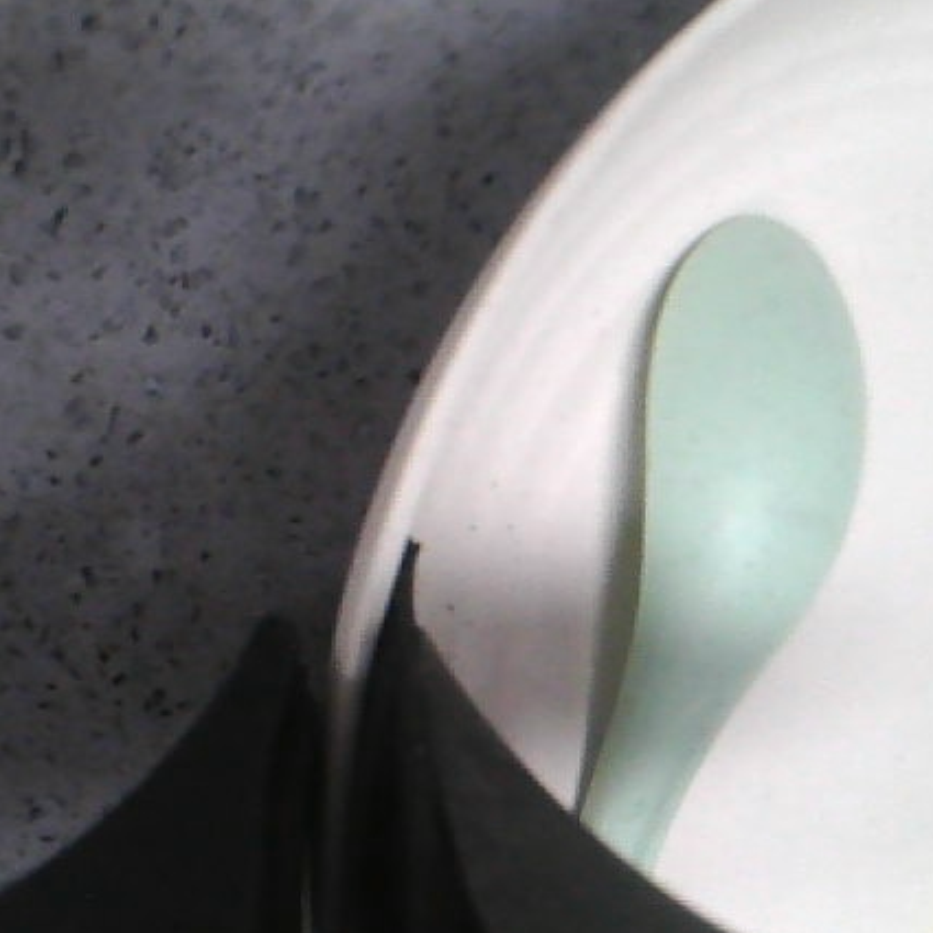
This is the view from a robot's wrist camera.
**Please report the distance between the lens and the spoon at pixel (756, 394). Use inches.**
Approx. 6.6 inches

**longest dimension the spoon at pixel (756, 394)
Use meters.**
Approx. 0.085 meters

